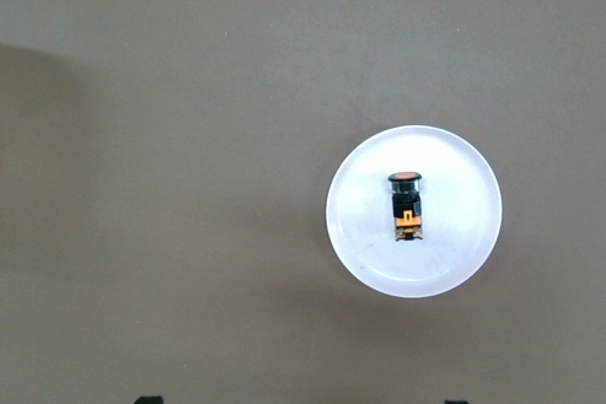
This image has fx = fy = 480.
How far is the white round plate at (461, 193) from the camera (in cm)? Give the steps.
Actual span ≈ 18.5 cm
Edge pixels: (352, 273), (475, 150)
Apparent span = √((475 − 352)² + (273 − 150)²) = 174 px
Depth = focal length × actual span / apparent span = 480 × 18.5 / 174 = 51.0 cm
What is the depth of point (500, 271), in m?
0.527
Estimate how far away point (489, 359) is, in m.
0.549
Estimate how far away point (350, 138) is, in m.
0.511
